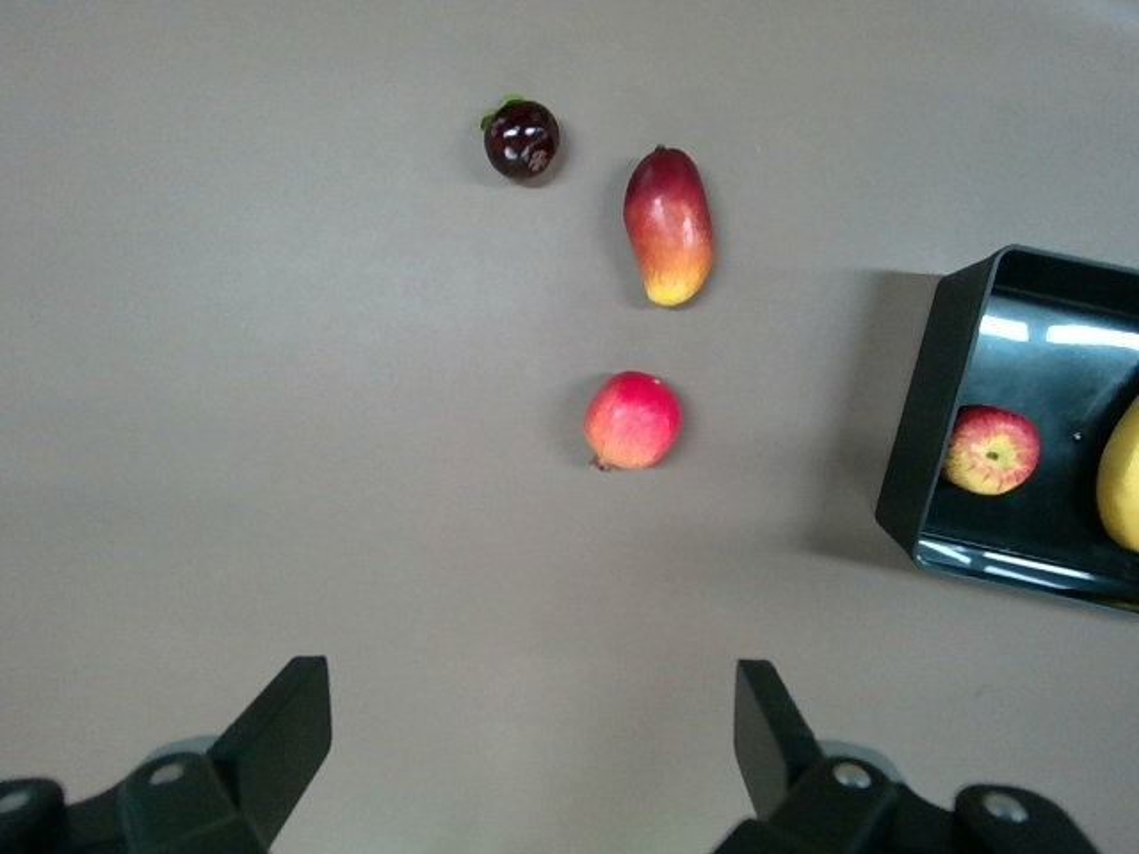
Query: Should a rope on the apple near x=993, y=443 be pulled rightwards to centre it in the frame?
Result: No.
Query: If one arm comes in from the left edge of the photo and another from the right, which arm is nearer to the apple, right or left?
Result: Right.
